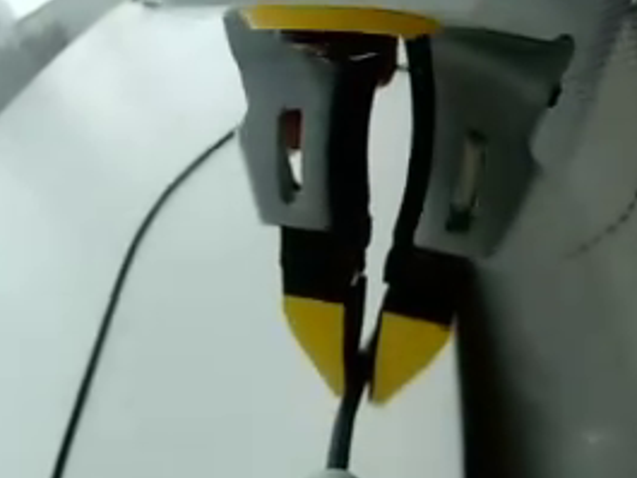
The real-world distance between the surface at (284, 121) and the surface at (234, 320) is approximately 21.3 cm.
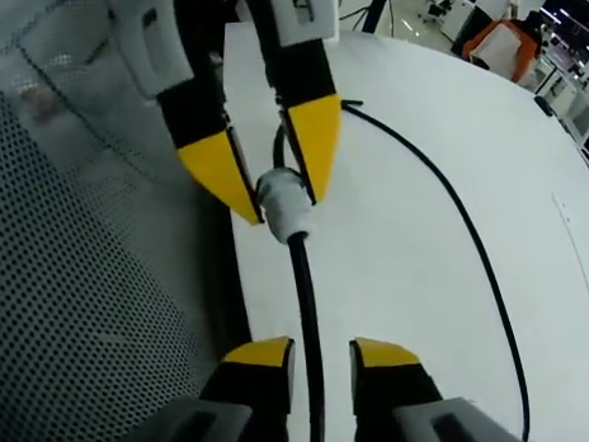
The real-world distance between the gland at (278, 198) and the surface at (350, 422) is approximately 17.6 cm.
